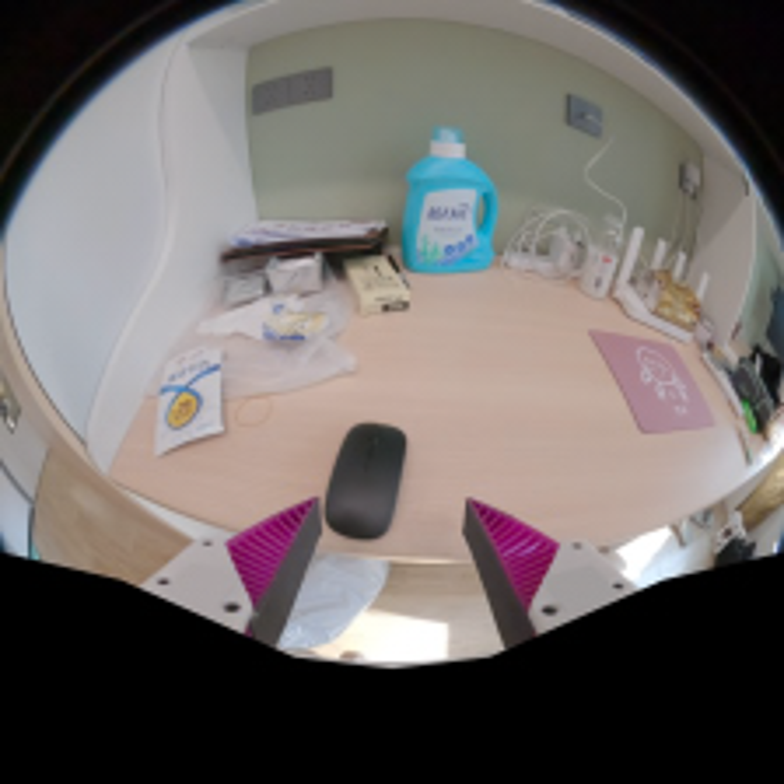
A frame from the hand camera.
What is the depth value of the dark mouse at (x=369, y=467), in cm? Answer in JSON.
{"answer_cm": 24.6}
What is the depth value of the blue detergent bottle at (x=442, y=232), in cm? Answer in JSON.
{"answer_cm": 46.4}
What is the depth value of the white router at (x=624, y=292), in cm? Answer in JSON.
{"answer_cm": 48.2}
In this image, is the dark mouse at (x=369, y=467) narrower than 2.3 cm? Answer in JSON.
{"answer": false}
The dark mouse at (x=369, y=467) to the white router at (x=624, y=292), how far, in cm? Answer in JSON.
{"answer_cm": 62.7}
